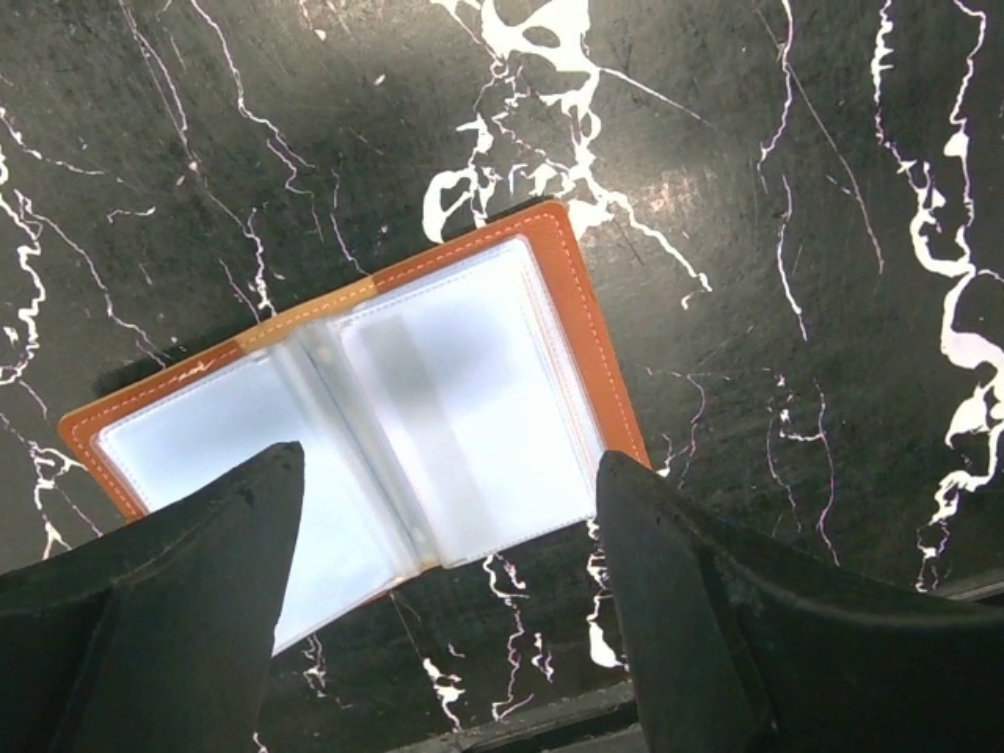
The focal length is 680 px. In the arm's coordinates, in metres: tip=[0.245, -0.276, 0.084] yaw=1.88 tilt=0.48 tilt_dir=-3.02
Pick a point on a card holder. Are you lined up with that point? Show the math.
Card holder: at (479, 377)
Where the gripper would land: (431, 375)
Error right in the picture ~ 0.014 m
Error up in the picture ~ -0.001 m
Picture right, in the arm's axes = (cos(yaw), sin(yaw)) = (cos(1.88), sin(1.88)) = (-0.304, 0.953)
Picture up, in the arm's axes = (-sin(yaw), cos(yaw)) = (-0.953, -0.304)
Move = error right * picture right + error up * picture up = 0.014 * (-0.304, 0.953) + (-0.001) * (-0.953, -0.304) = (-0.003, 0.014) m
New position = tip + move = (0.245, -0.276) + (-0.003, 0.014) = (0.242, -0.262) m
Distance to move = sqrt((-0.003)**2 + 0.014**2) = 0.014 m
Lined up (within 0.02 m)? 0.014 < 0.02, so yes
